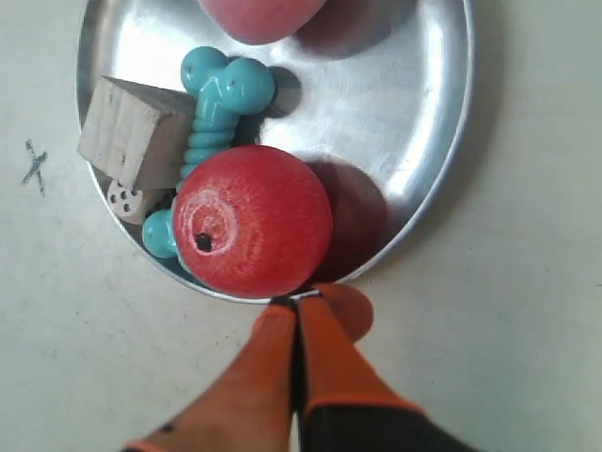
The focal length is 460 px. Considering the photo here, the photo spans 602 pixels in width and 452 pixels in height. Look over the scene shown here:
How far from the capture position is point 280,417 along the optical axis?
0.220 feet

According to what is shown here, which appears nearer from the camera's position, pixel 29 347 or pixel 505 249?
pixel 505 249

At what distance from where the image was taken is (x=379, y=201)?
9.83 inches

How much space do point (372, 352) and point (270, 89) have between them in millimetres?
159

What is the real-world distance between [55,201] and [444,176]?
1.005 feet

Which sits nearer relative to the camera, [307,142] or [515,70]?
[515,70]

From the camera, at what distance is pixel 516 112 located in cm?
21.8

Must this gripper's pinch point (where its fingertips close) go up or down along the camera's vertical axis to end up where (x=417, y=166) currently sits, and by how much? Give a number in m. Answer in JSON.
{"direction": "up", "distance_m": 0.052}

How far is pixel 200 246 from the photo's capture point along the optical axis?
0.712ft

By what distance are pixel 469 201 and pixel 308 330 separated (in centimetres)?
16.0

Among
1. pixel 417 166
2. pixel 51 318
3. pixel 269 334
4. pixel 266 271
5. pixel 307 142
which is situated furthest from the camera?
pixel 51 318

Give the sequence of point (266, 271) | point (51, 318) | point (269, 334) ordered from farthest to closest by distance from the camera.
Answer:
1. point (51, 318)
2. point (266, 271)
3. point (269, 334)

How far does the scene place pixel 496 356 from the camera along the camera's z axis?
0.231m

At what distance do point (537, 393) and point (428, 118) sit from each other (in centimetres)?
14.3

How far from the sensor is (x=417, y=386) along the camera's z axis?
0.820 ft

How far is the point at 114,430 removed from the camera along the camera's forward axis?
363 mm

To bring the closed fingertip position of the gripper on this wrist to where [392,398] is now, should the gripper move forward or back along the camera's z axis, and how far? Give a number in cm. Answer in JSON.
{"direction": "back", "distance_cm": 4.6}

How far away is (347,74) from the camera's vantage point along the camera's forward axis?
0.830ft

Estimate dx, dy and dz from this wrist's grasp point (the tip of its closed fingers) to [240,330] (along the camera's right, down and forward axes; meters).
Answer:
(-0.038, 0.049, 0.181)

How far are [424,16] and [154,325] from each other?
26.6cm

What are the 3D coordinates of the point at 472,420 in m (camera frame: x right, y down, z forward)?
(0.088, 0.109, 0.238)

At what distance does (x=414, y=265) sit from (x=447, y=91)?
9.0cm

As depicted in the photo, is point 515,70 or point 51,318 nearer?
point 515,70

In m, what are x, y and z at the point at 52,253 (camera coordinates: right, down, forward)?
(-0.202, 0.039, 0.382)

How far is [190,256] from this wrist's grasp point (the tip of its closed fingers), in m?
0.115

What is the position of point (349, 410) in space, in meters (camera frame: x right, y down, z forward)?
(0.007, 0.030, 0.069)

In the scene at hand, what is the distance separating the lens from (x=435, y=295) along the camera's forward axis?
0.242 m
